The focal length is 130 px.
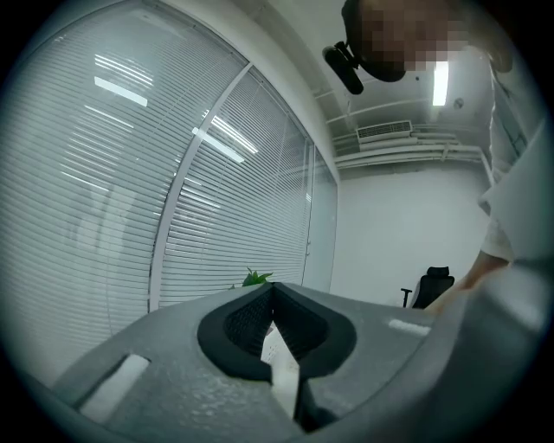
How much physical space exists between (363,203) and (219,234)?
232.2cm

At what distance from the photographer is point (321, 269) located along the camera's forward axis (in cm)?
151.6

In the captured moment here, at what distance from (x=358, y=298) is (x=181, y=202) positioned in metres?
2.396

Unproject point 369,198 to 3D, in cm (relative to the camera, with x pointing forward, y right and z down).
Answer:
(198.2, 161.7, -39.0)

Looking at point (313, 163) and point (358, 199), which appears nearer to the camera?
point (313, 163)

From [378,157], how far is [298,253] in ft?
7.119

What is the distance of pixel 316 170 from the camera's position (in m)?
1.431

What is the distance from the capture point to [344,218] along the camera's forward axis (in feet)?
6.946

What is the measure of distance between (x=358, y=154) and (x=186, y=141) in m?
2.420

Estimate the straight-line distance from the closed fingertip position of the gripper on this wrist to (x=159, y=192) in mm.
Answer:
510

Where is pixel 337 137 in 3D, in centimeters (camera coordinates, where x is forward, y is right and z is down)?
(210.2, 115.5, -159.7)

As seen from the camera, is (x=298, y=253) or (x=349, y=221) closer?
(x=298, y=253)

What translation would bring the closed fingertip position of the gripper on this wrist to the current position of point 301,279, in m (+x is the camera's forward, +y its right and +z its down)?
(0.997, 0.220, 0.481)

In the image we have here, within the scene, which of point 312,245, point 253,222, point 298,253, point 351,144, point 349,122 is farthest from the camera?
point 351,144

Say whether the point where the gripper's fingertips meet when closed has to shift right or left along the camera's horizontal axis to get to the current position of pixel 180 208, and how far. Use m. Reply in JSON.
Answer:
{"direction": "left", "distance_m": 0.365}

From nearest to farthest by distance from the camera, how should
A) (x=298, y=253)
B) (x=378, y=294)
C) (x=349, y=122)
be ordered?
1. (x=298, y=253)
2. (x=378, y=294)
3. (x=349, y=122)

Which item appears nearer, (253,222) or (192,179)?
(192,179)

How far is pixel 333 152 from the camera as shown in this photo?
7.103ft

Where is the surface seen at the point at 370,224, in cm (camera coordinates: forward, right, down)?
(186.3, 154.4, 6.0)

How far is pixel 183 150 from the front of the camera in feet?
1.366

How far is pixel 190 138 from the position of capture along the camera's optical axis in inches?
16.87

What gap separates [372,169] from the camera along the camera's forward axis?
2073mm

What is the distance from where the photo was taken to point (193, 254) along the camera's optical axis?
17.87 inches

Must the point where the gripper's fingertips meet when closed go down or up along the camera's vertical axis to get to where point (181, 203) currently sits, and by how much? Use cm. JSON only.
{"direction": "up", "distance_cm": 11.8}

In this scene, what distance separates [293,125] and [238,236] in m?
1.168

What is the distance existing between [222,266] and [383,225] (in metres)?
2.307

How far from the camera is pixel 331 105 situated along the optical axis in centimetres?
171.8
